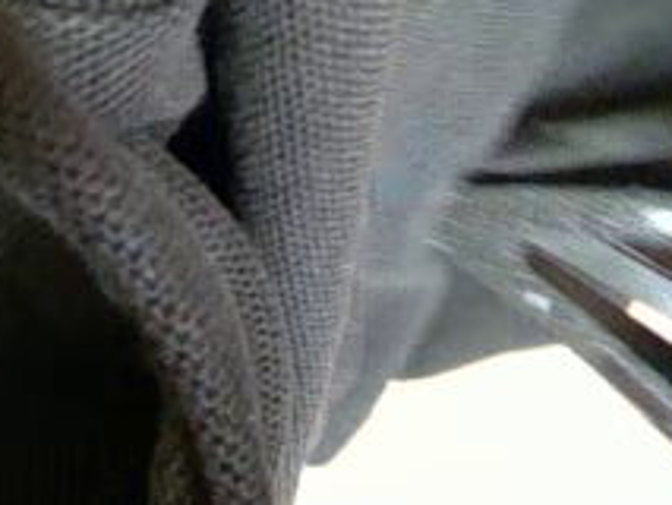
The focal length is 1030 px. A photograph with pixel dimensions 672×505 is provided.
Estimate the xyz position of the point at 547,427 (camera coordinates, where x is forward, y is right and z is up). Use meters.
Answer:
(0.345, 0.067, -0.056)

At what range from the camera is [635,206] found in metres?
0.19

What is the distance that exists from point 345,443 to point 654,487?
15.5 cm

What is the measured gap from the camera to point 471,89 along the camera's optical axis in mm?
218

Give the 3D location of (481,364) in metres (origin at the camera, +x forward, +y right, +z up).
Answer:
(0.308, 0.041, -0.032)

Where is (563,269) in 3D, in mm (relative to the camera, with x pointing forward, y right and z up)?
(209, 44, -3)

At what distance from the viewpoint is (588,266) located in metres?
0.20

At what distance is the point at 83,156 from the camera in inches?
2.77

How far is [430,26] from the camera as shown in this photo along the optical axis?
0.662 feet

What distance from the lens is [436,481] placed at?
0.33 meters

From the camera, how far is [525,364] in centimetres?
31.9

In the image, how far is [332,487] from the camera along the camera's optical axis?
31.3cm

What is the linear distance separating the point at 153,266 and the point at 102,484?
3.8 cm

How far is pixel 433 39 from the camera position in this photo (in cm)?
20.3

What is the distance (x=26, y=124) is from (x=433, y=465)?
10.80 inches
